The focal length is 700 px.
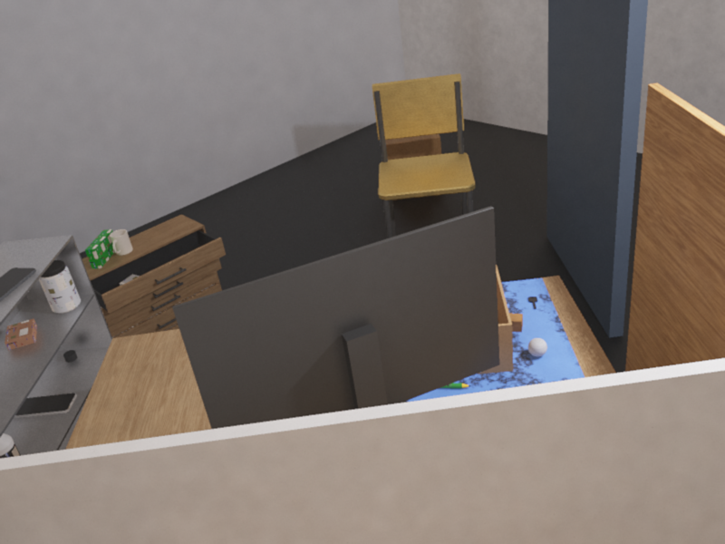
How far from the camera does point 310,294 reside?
112.5 cm

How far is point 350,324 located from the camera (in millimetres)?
1182

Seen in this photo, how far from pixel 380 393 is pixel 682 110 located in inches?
32.54

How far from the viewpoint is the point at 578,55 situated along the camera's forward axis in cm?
270.1

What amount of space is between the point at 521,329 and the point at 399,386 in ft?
1.370

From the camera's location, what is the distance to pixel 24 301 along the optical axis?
206.2cm

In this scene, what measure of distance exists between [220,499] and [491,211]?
0.638m

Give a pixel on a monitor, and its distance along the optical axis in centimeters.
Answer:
(350, 327), 118.5 centimeters

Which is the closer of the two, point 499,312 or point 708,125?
point 708,125

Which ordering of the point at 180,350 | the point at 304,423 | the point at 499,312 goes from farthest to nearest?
the point at 180,350, the point at 499,312, the point at 304,423

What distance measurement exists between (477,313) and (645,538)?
466 millimetres

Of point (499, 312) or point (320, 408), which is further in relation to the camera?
point (499, 312)

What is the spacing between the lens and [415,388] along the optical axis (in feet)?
4.280

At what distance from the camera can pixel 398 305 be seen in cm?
120.3

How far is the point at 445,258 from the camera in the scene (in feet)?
3.932

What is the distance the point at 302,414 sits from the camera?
4.028 ft

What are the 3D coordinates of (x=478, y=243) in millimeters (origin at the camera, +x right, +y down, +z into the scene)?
(202, -49, 1212)

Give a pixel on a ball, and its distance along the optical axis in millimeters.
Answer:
[537, 347], 1476 millimeters

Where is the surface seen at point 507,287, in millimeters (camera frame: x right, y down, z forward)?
(362, 39, 1741)
